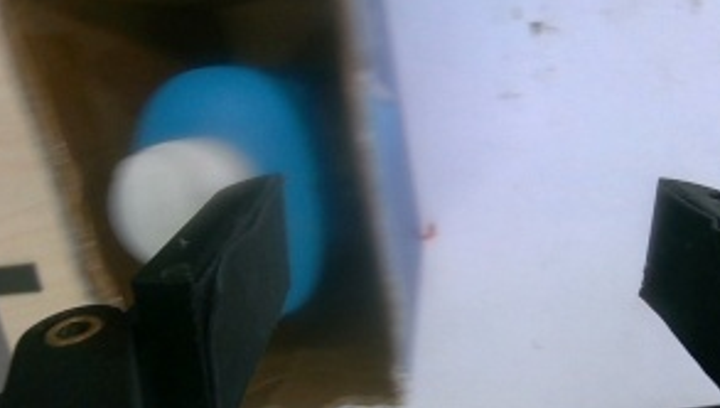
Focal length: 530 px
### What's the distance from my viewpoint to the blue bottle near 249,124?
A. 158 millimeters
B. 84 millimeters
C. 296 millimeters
A. 158 millimeters

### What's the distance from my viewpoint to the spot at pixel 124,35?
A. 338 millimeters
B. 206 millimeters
B. 206 millimeters

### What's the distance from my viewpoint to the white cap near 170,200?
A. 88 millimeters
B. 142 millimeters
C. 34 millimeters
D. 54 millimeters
B. 142 millimeters

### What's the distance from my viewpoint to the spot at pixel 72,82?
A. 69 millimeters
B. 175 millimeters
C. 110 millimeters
B. 175 millimeters

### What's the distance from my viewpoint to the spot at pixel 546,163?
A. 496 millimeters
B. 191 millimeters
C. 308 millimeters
C. 308 millimeters

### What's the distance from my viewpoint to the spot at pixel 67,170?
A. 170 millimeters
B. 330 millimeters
A. 170 millimeters

